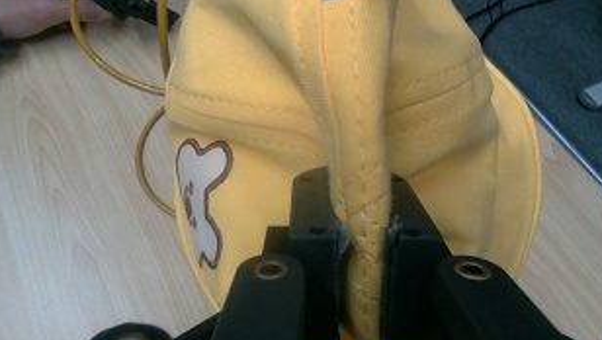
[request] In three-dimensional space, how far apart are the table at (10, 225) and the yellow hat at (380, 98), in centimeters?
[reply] 39.5 centimeters.
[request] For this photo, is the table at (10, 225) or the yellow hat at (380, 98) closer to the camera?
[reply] The yellow hat.
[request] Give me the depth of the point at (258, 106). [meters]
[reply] 0.121 meters.
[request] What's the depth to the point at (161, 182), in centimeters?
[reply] 39.7 centimeters.
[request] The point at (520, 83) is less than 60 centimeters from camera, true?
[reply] No.
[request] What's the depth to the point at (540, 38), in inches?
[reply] 57.1 inches.
